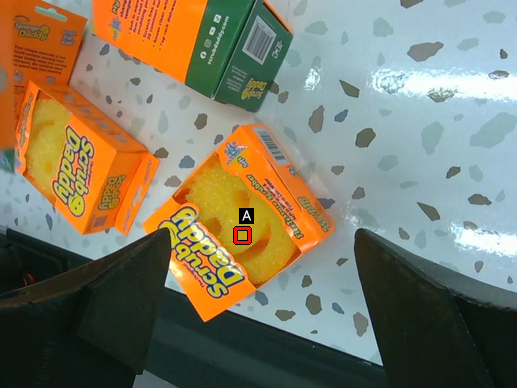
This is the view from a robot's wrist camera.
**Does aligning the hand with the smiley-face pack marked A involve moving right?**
No

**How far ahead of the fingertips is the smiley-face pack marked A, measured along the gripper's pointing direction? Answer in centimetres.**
About 5.4 cm

